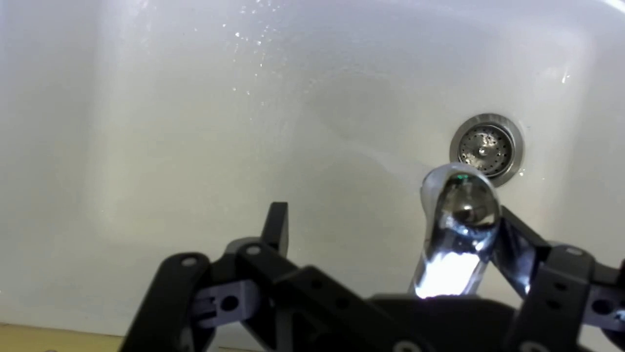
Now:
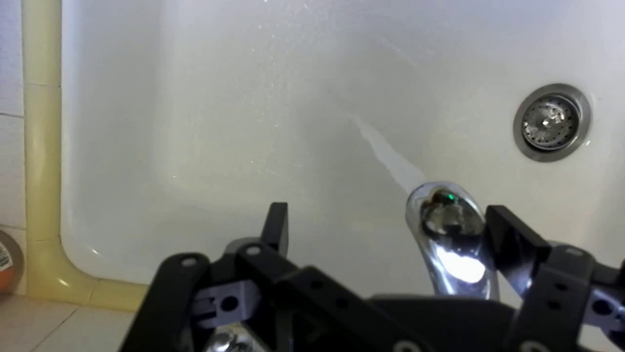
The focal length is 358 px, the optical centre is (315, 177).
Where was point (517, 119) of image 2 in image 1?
[452, 150]
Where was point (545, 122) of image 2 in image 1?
[481, 150]
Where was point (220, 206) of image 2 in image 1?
[158, 244]
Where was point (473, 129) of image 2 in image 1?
[411, 159]
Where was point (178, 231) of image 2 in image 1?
[105, 270]
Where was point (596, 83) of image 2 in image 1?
[523, 112]
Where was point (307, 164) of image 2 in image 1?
[248, 198]
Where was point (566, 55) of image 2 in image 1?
[491, 86]
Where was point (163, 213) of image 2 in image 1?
[92, 252]
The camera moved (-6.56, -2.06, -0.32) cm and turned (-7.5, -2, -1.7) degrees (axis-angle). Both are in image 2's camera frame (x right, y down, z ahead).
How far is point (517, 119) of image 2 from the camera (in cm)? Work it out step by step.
Match in image 1: (452, 150)
Lens distortion: small
With the camera's turn undone = (452, 150) rotated by (7.5, 2, 1.7) degrees = (471, 106)
Disparity in x = 471 - 517 = -46 px
Pixels from centre = 471 - 315 = 156 px
Depth = (focal length * move right - pixels from centre * move ahead) / disparity = (358 * (-6.56) - 156 * (-0.32)) / (-46) = (-2348.48 - (-49.92)) / (-46) = -2298.56 / (-46) = 50.0 cm
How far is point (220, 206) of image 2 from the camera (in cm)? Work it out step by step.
Match in image 1: (158, 244)
Lens distortion: small
With the camera's turn undone = (158, 244) rotated by (7.5, 2, 1.7) degrees = (174, 191)
Disparity in x = 174 - 220 = -46 px
Pixels from centre = 174 - 315 = -141 px
Depth = (focal length * move right - pixels from centre * move ahead) / disparity = (358 * (-6.56) - (-141) * (-0.32)) / (-46) = (-2348.48 - 45.12) / (-46) = -2393.6 / (-46) = 52.0 cm
